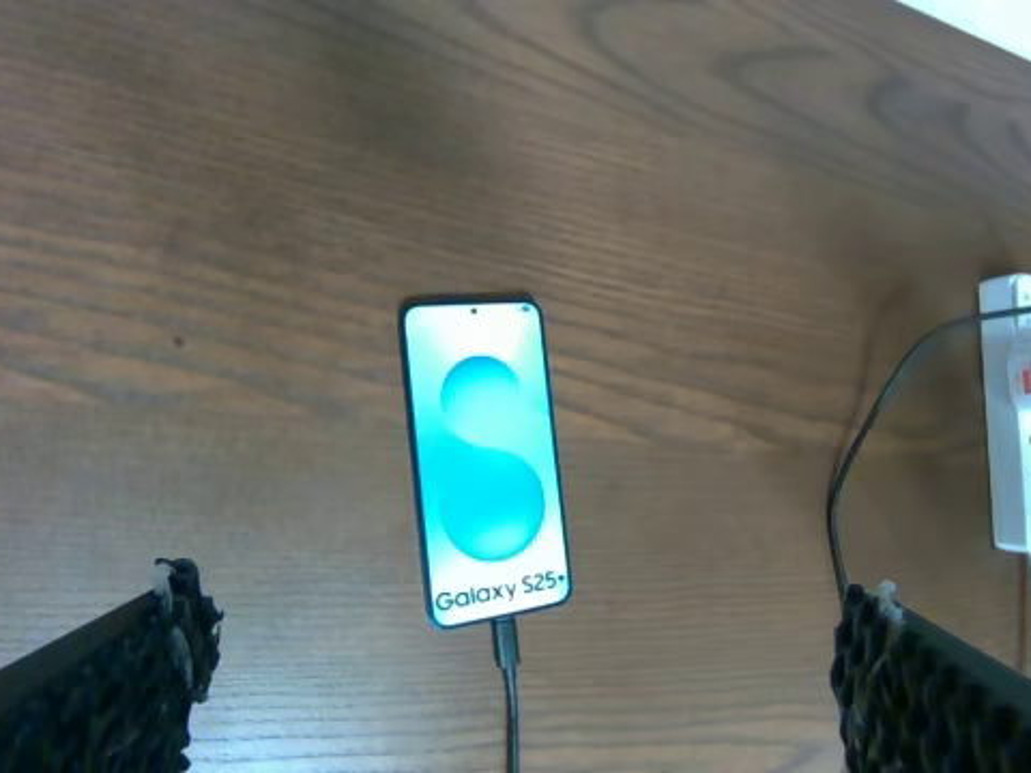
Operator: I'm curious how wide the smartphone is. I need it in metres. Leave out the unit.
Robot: 0.073
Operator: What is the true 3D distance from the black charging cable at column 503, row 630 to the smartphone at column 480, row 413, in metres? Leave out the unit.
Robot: 0.108
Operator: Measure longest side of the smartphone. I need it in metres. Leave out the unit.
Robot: 0.158
